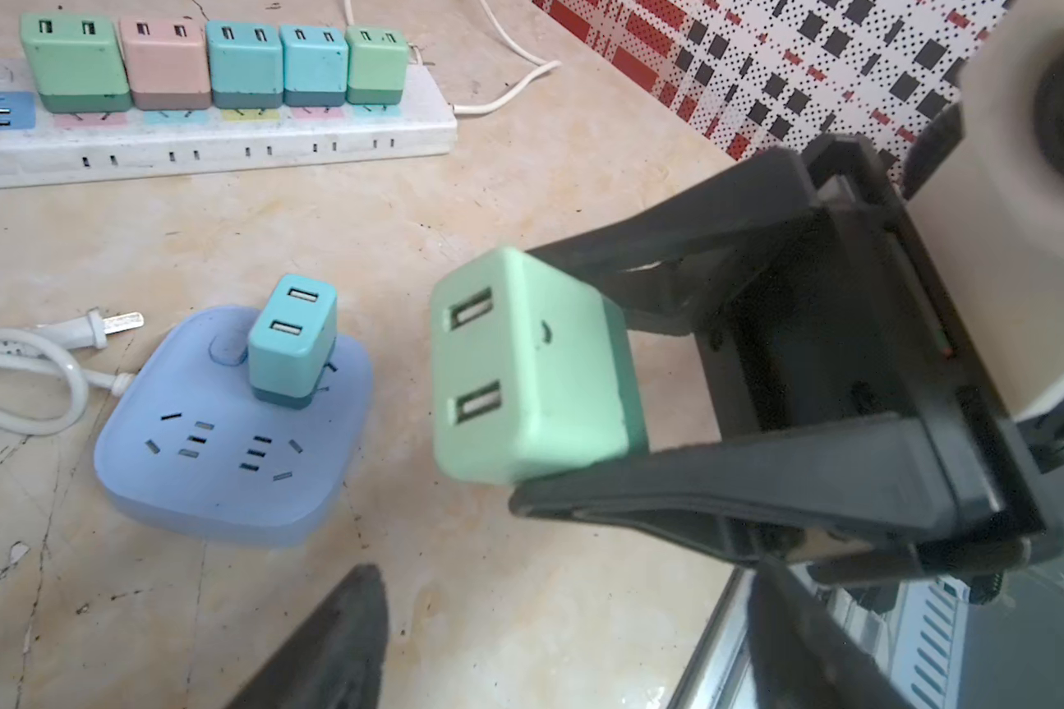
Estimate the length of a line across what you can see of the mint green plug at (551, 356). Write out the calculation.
Physical span ≈ 4.4 cm
Endpoints: (432, 380), (627, 341)
Span in pixels = sqrt((627 - 432)^2 + (380 - 341)^2) = 199 px
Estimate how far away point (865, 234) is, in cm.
13.2
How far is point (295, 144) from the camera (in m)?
0.384
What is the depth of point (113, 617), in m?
0.219
